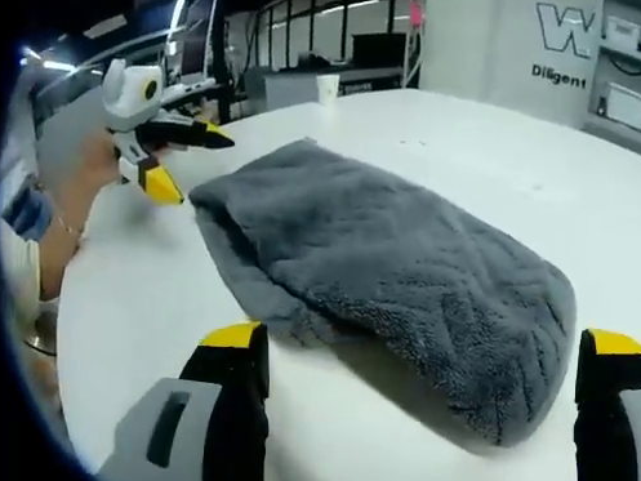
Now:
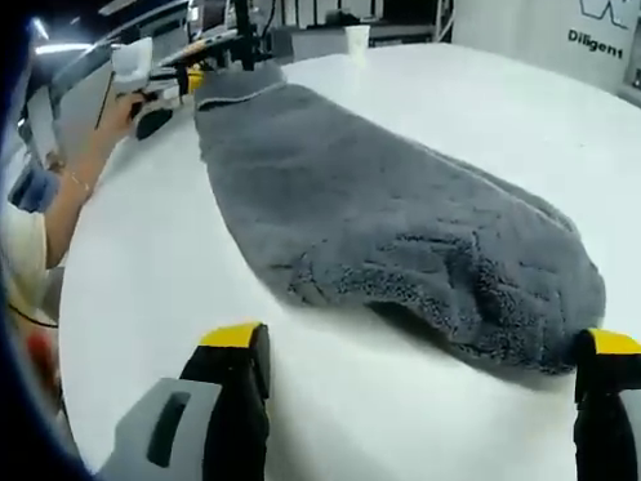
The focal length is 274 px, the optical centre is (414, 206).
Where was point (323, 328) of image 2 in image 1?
[319, 363]
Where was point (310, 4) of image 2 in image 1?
[282, 45]
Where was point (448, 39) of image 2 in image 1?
[415, 81]
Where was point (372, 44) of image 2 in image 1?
[342, 90]
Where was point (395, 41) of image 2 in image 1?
[364, 86]
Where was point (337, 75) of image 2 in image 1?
[312, 125]
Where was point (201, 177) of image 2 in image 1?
[191, 227]
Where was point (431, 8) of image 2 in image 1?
[399, 50]
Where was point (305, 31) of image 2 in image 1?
[277, 74]
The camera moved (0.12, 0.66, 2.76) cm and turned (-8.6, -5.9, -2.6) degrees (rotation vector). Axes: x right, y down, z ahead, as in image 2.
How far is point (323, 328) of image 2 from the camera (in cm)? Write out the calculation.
In image 1: (319, 363)
Lens distortion: too large to triangulate
Depth ≈ 11.7 cm
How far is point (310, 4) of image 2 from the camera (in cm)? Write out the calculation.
In image 1: (282, 45)
Lens distortion: too large to triangulate
Depth ≈ 419.0 cm
